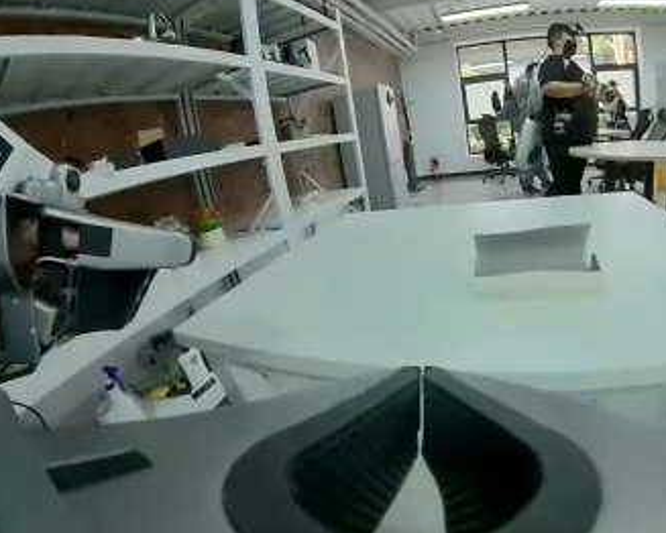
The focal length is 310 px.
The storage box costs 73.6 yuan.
> Camera distance of the point at (186, 76)?
132.7 cm
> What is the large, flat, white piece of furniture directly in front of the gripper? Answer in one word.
Table
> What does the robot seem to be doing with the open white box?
Possibly approaching it; the task is unclear
> What distance separates the white table located at (438, 287) from the camera?
40.1 cm
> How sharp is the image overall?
Slightly blurry and soft
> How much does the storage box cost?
73.6 yuan
